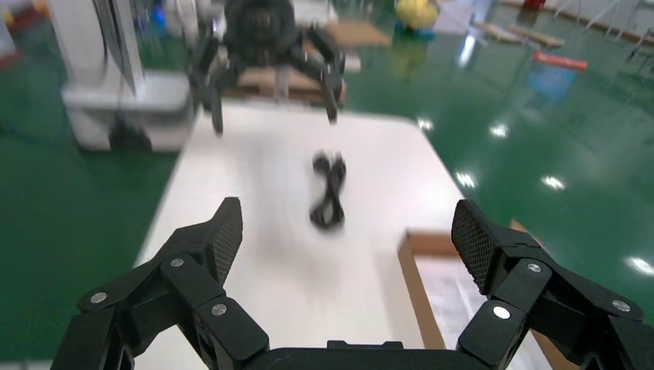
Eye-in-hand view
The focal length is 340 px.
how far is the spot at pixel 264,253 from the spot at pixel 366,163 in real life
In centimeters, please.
30.2 centimeters

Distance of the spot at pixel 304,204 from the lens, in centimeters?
60.4 centimeters

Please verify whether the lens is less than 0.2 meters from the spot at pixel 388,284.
nope

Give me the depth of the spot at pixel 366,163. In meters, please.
0.710 meters

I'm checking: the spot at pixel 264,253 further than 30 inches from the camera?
nope

